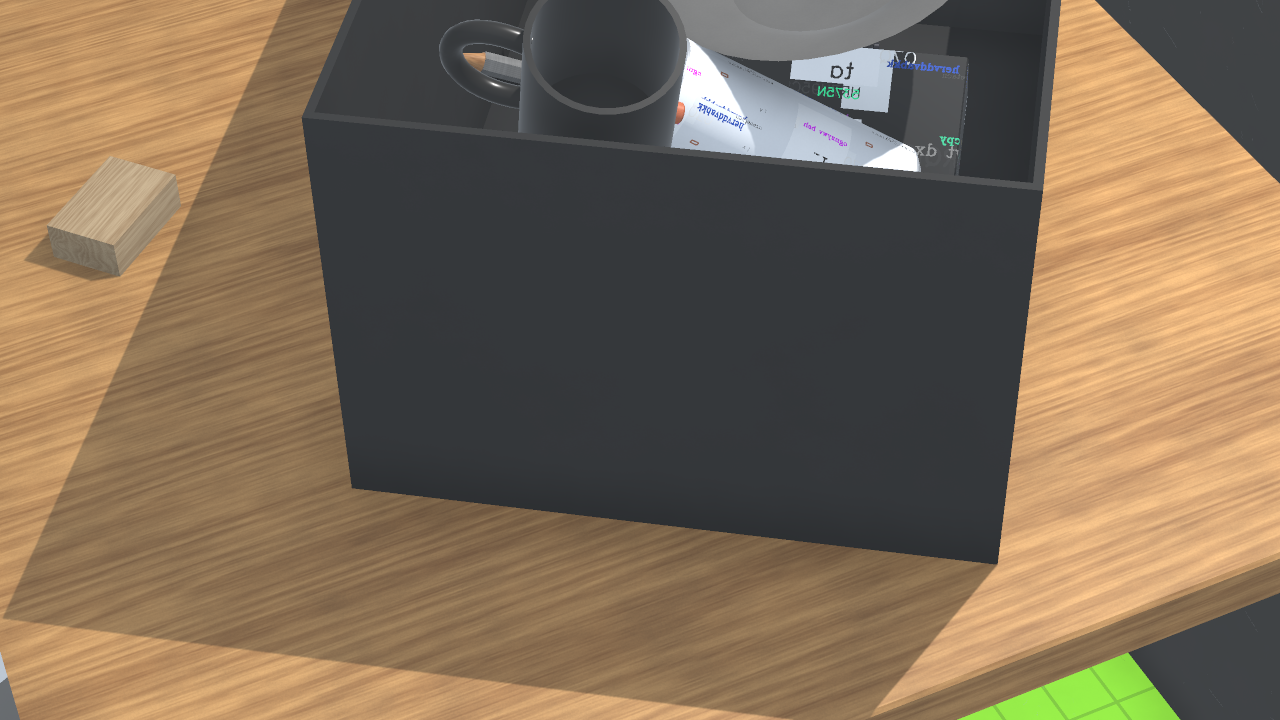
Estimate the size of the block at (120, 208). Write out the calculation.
Physical size ~ 6.5 cm
Opposite edges: (73, 262), (155, 169)
Apparent size = sqrt((155 - 73)**2 + (262 - 169)**2) = 124 px
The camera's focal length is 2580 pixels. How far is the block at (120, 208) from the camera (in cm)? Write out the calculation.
Depth = focal length * physical size / apparent size = 2580 * 6.5 / 124 = 135.2 cm
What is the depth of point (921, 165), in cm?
125.6
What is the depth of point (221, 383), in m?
1.253
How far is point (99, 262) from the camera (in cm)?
130.9
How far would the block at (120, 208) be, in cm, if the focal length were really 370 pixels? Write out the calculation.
Depth = focal length * physical size / apparent size = 370 * 6.5 / 124 = 19.4 cm
